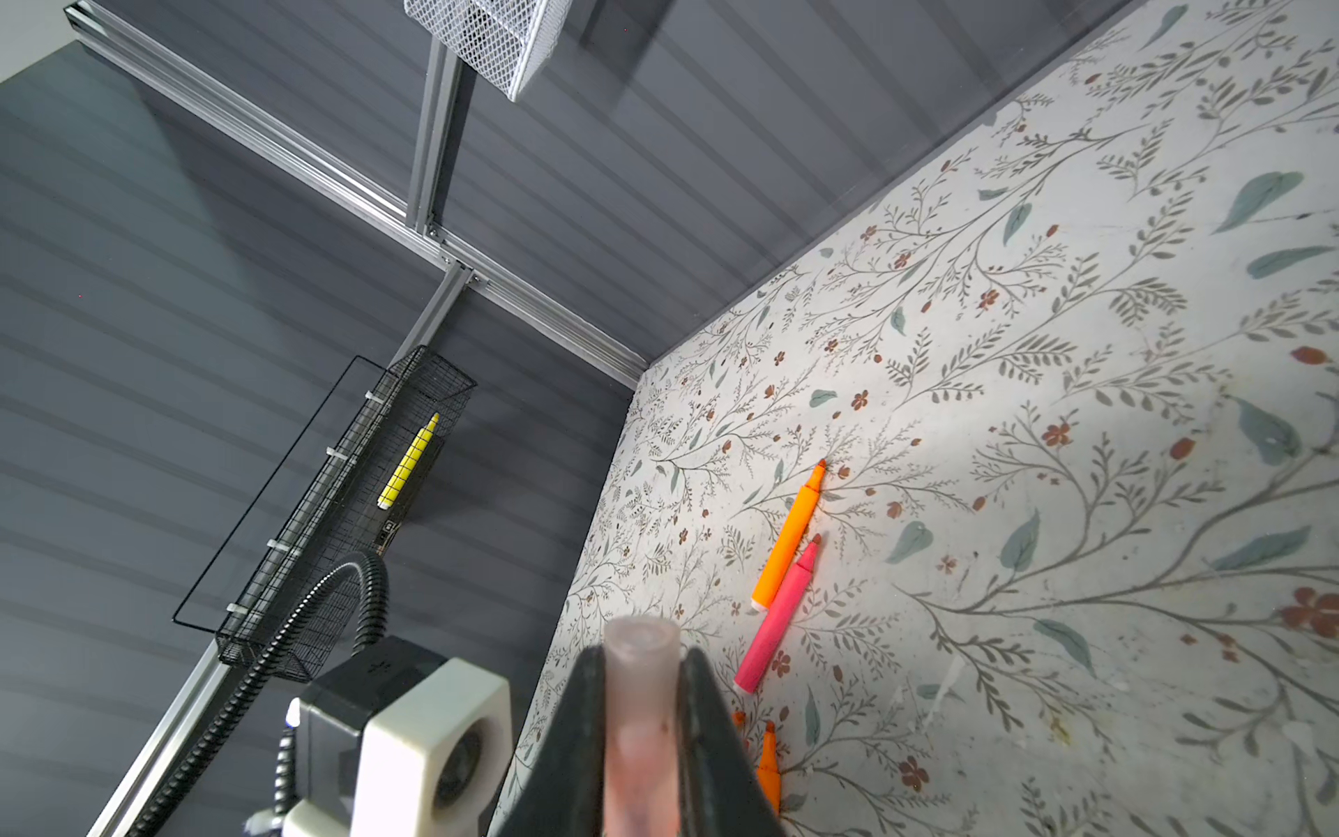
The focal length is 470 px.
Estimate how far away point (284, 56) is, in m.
0.621
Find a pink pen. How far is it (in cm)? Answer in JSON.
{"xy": [802, 570], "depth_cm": 34.4}
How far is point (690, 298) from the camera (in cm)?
77.0
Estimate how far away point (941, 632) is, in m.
0.254
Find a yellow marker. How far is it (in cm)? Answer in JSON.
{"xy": [425, 431], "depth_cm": 58.7}
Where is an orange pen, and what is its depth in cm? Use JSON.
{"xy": [806, 501], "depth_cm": 37.1}
